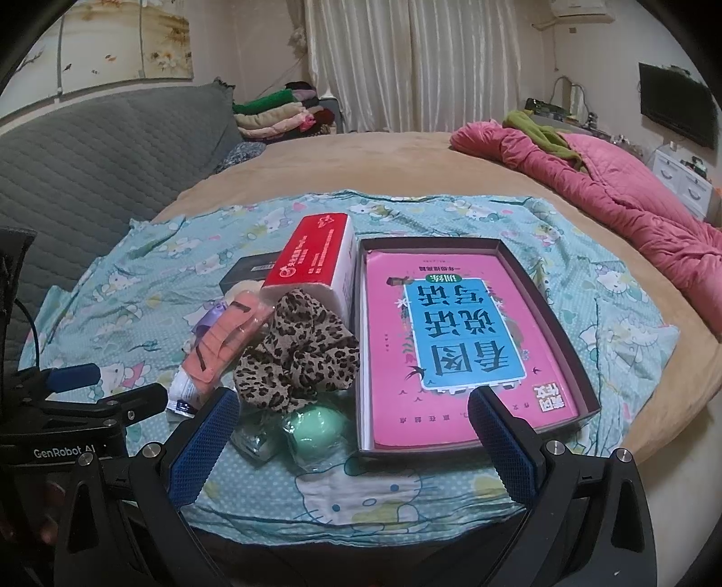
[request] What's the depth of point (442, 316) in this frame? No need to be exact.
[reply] about 12 in
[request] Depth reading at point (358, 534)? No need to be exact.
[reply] about 7 in
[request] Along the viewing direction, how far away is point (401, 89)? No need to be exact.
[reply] about 82 in
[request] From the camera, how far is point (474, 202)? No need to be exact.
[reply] about 23 in
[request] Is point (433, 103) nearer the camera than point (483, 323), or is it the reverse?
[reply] point (483, 323)
